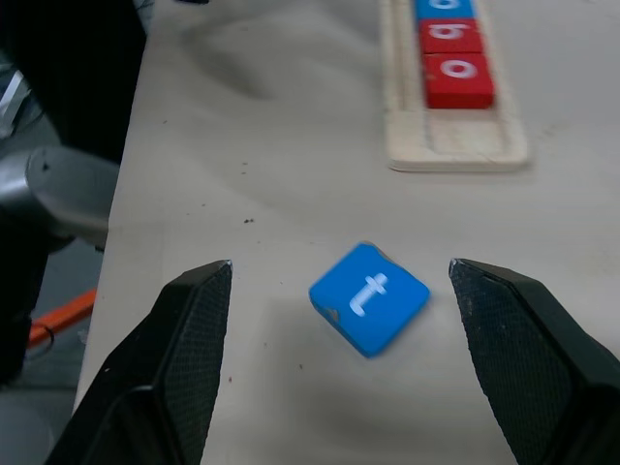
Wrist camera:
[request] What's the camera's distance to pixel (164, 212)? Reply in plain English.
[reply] The camera is separated from pixel (164, 212) by 163 mm.
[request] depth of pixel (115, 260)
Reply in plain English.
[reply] The distance from the camera to pixel (115, 260) is 153 mm.
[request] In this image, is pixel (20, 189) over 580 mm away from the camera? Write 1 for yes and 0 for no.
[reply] 0
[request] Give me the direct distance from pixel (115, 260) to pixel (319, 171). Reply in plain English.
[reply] A string stretched from pixel (115, 260) to pixel (319, 171) would measure 92 mm.
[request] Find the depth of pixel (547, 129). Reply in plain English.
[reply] Measured from the camera, pixel (547, 129) is 168 mm away.
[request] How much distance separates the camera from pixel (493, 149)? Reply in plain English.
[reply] The camera depth at pixel (493, 149) is 164 mm.
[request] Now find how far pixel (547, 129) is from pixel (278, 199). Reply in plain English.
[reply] Pixel (278, 199) and pixel (547, 129) sit about 124 mm from each other.
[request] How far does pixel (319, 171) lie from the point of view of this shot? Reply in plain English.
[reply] The distance between the lens and pixel (319, 171) is 167 mm.
